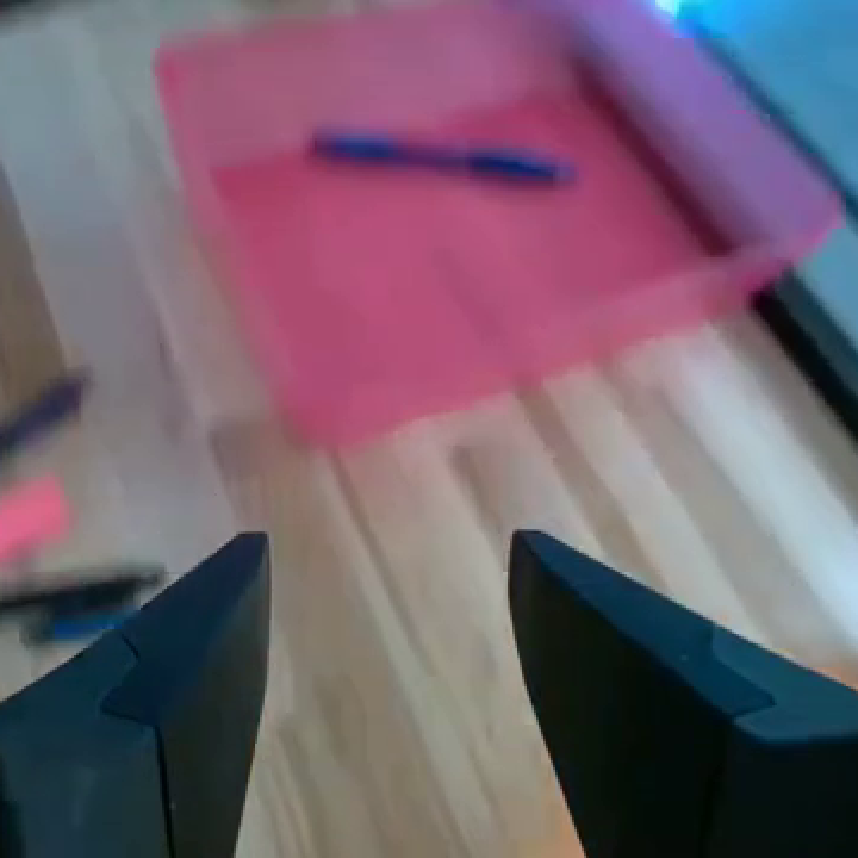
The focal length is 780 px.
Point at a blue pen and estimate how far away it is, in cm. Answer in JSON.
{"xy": [494, 163], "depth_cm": 40.3}
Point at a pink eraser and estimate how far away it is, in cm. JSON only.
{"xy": [3, 532], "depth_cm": 28.9}
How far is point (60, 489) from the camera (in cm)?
30.1
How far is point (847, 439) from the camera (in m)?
0.355
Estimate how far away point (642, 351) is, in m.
0.365
